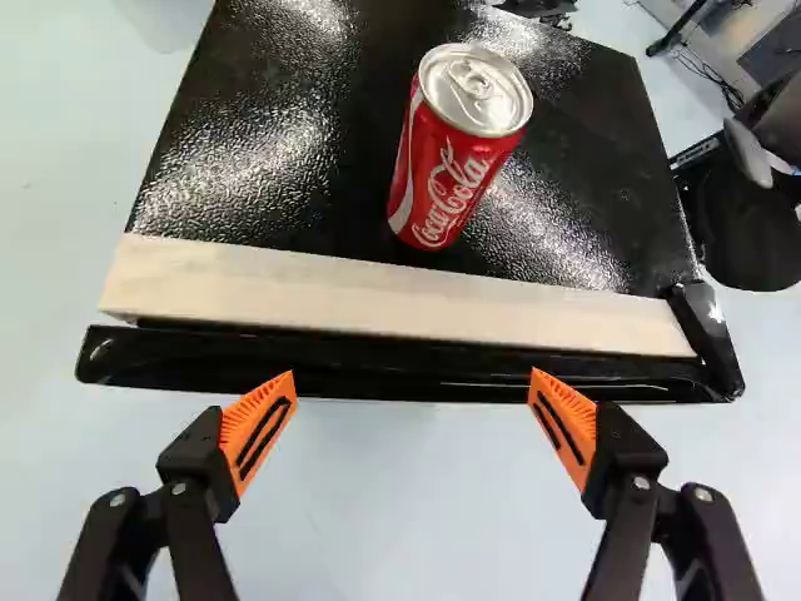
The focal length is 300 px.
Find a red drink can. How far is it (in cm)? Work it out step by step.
Location: (453, 155)
Endpoints: (403, 126), (499, 171)
Size in the image = sqrt((499 - 403)^2 + (171 - 126)^2) = 106 px
Physical size ≈ 5.3 cm
Depth = focal length * physical size / size in the image = 300 * 5.3 / 106 = 15.0 cm
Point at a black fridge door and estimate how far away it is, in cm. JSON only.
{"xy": [377, 366], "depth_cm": 18.8}
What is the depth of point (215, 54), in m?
0.225
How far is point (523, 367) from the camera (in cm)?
21.0
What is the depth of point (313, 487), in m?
0.830
